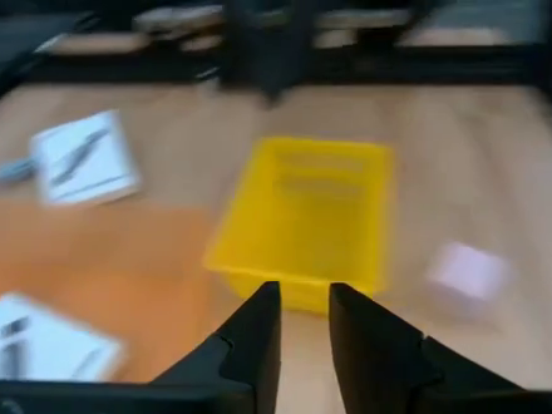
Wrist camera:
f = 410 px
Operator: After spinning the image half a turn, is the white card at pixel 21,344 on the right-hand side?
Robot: yes
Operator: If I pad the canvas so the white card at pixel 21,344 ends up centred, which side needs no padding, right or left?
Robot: right
